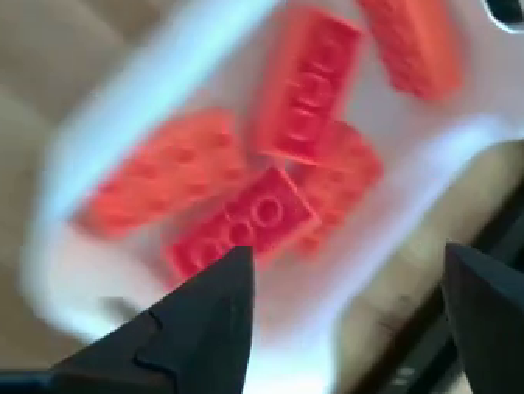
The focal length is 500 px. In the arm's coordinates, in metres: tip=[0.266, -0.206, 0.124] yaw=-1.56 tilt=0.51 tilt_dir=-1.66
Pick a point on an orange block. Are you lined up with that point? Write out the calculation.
Orange block: pixel (401, 0)
Spot straight below the gripper: (182, 119)
Error right in the image ≈ 0.096 m
Error up in the image ≈ 0.045 m
Image right, in the arm's axes = (cos(yaw), sin(yaw)) = (cos(-1.56), sin(-1.56)) = (0.011, -1.000)
Image up, in the arm's axes = (-sin(yaw), cos(yaw)) = (1.000, 0.011)
Move = error right · image right + error up · image up = 0.096 · (0.011, -1.000) + 0.045 · (1.000, 0.011) = (0.046, -0.096) m
New position = tip + move = (0.266, -0.206) + (0.046, -0.096) = (0.312, -0.302) m
Distance to move = √(0.046² + (-0.096)²) = 0.106 m
Lined up (within 0.02 m)? 0.106 ≥ 0.02, so no
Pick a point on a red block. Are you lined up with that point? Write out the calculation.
Red block: pixel (336, 182)
Spot straight below the gripper: (182, 119)
Error right in the image ≈ 0.067 m
Error up in the image ≈ -0.037 m
Image right, in the arm's axes = (cos(yaw), sin(yaw)) = (cos(-1.56), sin(-1.56)) = (0.011, -1.000)
Image up, in the arm's axes = (-sin(yaw), cos(yaw)) = (1.000, 0.011)
Move = error right · image right + error up · image up = 0.067 · (0.011, -1.000) + (-0.037) · (1.000, 0.011) = (-0.036, -0.067) m
New position = tip + move = (0.266, -0.206) + (-0.036, -0.067) = (0.230, -0.273) m
Distance to move = √((-0.036)² + (-0.067)²) = 0.076 m
Lined up (within 0.02 m)? 0.076 ≥ 0.02, so no
